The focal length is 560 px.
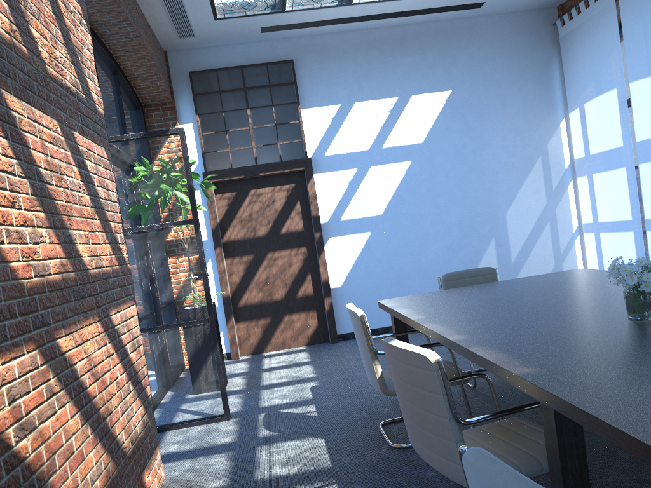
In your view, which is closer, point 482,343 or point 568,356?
point 568,356

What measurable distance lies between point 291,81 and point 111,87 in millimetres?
2292

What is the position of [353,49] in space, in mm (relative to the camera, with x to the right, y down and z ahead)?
(369, -2826, 7346)

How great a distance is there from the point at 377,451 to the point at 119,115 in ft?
14.8

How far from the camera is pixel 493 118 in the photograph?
7.56 meters

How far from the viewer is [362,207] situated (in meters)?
7.44

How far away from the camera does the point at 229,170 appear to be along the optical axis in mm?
7163

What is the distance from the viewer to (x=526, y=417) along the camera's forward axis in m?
3.81

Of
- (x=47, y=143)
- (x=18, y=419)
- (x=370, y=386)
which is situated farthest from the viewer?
(x=370, y=386)

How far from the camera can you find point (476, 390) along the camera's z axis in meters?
4.55

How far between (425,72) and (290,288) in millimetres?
3373

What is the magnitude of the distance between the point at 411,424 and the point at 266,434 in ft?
6.63

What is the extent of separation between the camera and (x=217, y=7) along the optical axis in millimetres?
6064

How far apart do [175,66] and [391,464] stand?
5769 millimetres

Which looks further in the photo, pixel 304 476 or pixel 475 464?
pixel 304 476

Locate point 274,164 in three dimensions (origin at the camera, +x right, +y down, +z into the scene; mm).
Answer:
(-656, -1310, 7216)

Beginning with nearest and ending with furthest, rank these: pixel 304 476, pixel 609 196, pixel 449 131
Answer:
pixel 304 476
pixel 609 196
pixel 449 131

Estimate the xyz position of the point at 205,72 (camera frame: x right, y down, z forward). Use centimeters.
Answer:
(-152, -245, 713)

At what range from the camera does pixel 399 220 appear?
295 inches

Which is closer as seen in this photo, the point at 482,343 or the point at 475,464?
the point at 475,464

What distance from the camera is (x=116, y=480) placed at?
9.02 ft

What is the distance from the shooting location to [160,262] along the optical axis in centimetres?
466

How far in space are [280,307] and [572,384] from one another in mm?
5768
